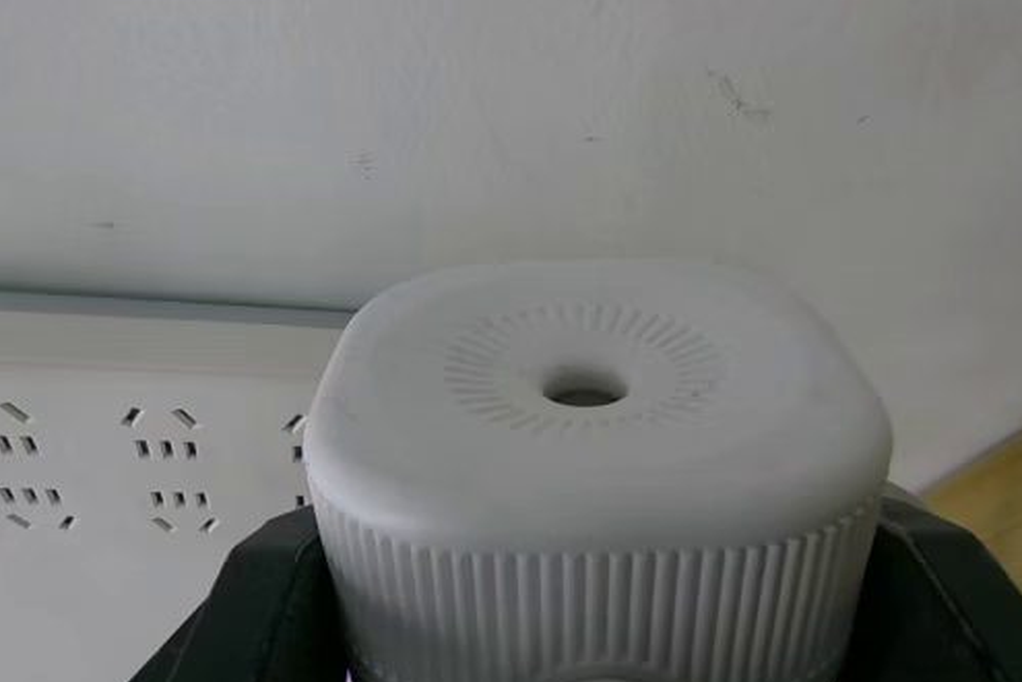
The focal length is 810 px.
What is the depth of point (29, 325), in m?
0.196
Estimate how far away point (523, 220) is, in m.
0.201
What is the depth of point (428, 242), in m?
0.204
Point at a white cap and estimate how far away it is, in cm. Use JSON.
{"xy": [595, 476], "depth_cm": 6.8}
